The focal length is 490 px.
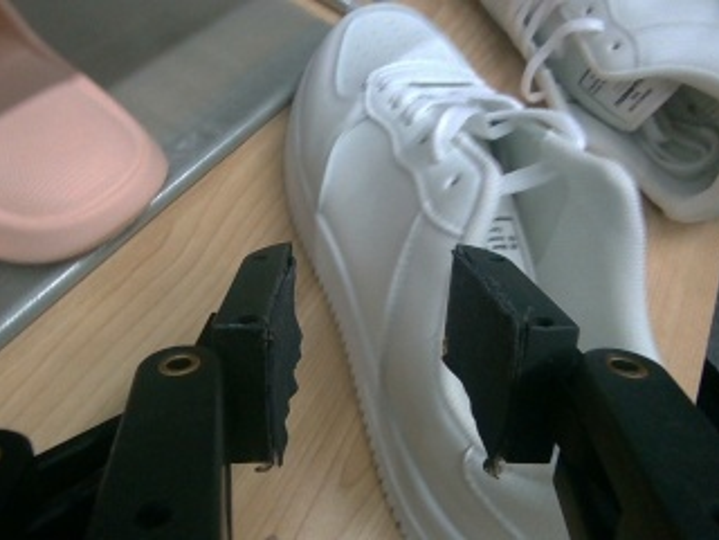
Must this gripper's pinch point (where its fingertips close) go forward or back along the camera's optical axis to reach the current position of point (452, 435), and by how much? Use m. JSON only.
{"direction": "forward", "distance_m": 0.025}

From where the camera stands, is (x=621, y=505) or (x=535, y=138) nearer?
(x=621, y=505)

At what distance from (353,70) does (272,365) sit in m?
0.181

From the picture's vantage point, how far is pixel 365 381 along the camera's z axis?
19.0cm

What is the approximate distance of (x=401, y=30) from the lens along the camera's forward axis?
0.252m

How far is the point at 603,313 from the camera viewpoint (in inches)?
6.46

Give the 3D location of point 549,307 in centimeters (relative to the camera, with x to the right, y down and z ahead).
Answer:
(3.1, 0.6, 8.1)

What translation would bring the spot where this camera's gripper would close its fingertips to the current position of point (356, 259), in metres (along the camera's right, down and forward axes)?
(-0.004, -0.011, 0.069)

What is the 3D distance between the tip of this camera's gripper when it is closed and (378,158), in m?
0.084

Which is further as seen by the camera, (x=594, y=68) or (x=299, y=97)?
(x=594, y=68)

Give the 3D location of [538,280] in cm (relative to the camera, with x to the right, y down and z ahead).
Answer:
(6.9, 0.4, 19.5)

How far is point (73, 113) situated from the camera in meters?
0.208

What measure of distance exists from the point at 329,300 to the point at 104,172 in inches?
4.28

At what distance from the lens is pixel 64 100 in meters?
0.212

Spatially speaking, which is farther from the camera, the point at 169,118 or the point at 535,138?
the point at 169,118

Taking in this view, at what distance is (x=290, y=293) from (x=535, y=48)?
0.957 ft

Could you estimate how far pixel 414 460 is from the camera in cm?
15.8

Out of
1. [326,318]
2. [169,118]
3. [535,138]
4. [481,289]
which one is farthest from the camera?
[169,118]

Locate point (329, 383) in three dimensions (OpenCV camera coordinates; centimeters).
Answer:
(-1.3, 4.9, 21.0)

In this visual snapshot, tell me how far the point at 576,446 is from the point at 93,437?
2.74 inches

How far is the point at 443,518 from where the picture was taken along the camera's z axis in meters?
0.152

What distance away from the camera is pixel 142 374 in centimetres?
6.8

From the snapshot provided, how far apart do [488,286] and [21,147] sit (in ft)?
0.663

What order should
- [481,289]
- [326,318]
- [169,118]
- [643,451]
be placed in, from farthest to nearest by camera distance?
[169,118] > [326,318] > [481,289] > [643,451]

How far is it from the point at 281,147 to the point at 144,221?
0.087 m

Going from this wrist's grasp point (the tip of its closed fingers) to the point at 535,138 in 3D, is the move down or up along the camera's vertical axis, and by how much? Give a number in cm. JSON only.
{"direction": "up", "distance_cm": 5.3}

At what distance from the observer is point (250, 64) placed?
0.295 m
